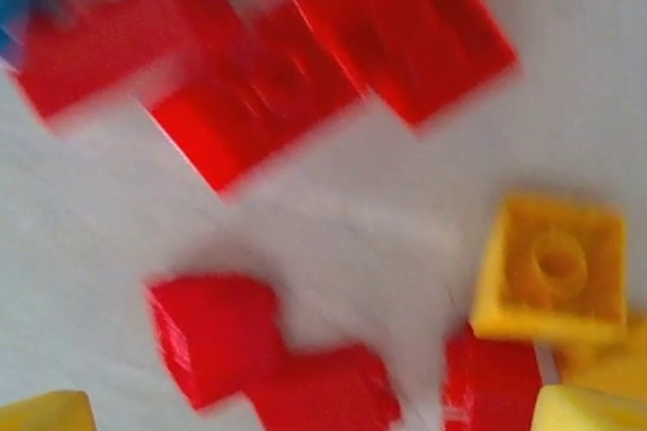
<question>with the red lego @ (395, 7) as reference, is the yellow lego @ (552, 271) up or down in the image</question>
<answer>down</answer>
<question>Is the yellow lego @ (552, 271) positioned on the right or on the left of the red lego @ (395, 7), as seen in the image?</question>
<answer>right</answer>
